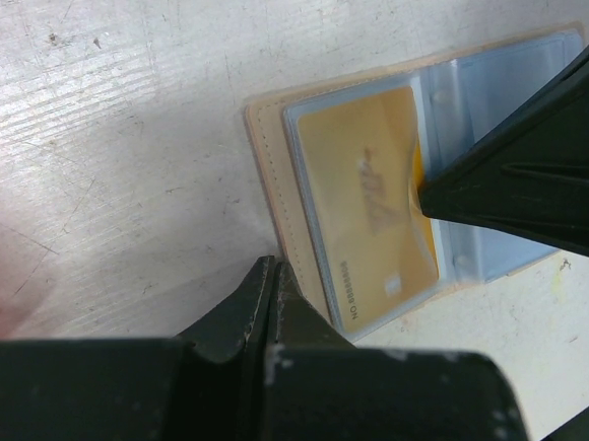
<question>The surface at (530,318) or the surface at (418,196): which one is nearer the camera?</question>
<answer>The surface at (418,196).</answer>
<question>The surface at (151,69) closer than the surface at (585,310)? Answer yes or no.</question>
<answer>Yes.</answer>
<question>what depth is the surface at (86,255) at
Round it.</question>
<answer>Around 13 cm.</answer>
